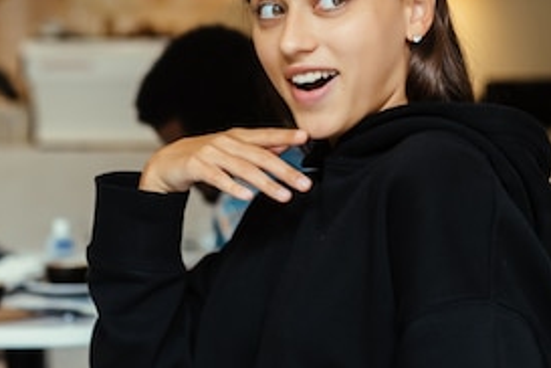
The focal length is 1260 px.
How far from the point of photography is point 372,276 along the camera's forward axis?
1.14m

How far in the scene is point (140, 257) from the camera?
4.45ft

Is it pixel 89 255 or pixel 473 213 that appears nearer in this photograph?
pixel 473 213

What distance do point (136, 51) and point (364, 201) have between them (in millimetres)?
3966

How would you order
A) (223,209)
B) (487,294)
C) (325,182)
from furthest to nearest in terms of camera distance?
1. (223,209)
2. (325,182)
3. (487,294)

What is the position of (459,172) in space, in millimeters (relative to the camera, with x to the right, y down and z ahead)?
(156, -10, 1089)

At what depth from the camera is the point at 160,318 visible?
1.37 meters

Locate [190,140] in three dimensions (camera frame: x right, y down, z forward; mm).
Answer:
(-91, -46, 1344)

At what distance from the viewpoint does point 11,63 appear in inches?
381

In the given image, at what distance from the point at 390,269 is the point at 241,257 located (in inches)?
11.2

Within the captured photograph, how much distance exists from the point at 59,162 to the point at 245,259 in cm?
405

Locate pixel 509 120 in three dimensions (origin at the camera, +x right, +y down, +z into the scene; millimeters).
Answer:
(213, -58, 1170)

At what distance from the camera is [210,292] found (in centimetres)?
139

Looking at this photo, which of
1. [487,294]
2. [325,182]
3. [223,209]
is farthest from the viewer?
[223,209]

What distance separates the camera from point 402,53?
4.27 feet

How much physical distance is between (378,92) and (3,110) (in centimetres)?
440

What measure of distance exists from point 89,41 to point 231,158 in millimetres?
3982

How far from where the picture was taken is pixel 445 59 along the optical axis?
1.34 m

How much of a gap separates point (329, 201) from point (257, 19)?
0.70 feet

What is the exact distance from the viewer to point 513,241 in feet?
3.48

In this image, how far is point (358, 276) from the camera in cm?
116

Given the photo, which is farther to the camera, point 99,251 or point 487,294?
point 99,251

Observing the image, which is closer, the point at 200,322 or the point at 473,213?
the point at 473,213
